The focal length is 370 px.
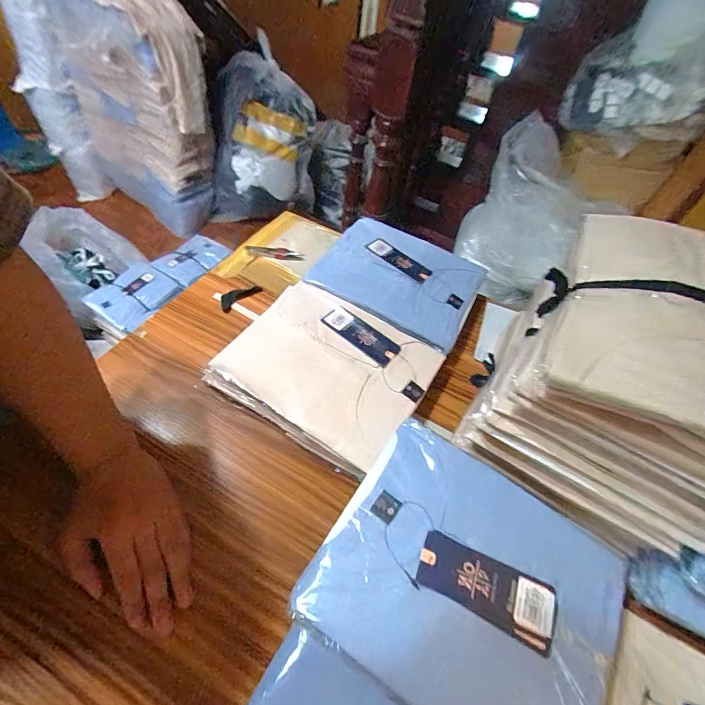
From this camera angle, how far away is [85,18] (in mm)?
1256

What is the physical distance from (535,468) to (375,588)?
0.645 feet

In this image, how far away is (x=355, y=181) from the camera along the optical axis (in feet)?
7.059

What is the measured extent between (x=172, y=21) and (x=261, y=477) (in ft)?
5.271

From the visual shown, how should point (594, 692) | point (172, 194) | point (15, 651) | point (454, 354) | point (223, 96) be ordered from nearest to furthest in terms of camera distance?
point (594, 692) → point (15, 651) → point (454, 354) → point (223, 96) → point (172, 194)

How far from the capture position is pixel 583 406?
284mm

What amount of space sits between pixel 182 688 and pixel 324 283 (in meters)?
0.493

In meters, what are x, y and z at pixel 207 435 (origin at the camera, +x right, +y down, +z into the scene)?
(-0.182, 0.105, 0.471)

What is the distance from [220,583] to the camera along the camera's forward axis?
377mm

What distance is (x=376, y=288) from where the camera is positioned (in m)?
0.593

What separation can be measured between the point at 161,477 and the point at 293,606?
0.705 ft

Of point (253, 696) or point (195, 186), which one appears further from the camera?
point (195, 186)

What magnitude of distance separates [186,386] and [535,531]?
1.457 feet

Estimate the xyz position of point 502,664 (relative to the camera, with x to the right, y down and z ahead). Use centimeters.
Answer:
(11.8, 24.6, 29.5)

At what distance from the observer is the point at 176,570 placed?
0.374 m

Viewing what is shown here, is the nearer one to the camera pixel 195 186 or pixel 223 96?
pixel 223 96

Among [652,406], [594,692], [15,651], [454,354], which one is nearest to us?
[652,406]

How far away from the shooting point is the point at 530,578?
330 millimetres

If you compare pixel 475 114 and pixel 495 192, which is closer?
pixel 495 192

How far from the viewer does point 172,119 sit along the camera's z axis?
1449 millimetres

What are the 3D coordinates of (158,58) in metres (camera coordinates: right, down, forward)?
(-0.670, -1.012, 1.291)

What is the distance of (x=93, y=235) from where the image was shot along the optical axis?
1.436 m

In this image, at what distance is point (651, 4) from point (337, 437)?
5.224ft
